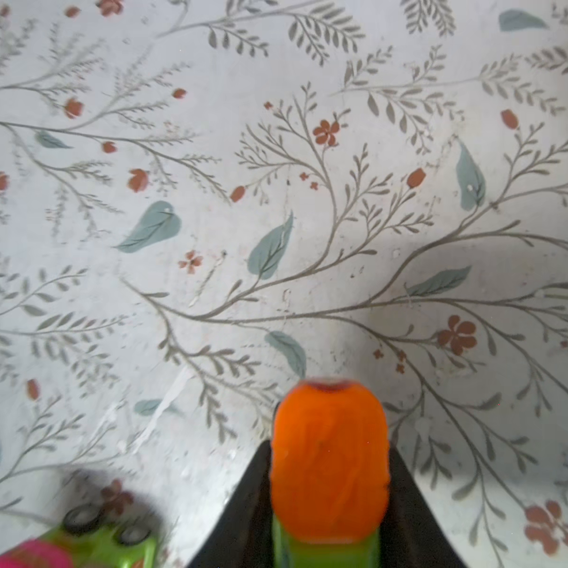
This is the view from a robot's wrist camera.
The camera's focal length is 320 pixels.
Query: For a 60 mm opening, is the orange dome narrow enough?
Result: Yep
Query: From where this photo was taken, how far away is the orange-and-green toy car at (91, 543)? In millimeters, please. No need to be exact.
Result: Approx. 125 mm
Query: How far back from the lens is the orange dome? In millimeters, please. No need to be exact.
Result: Approx. 65 mm
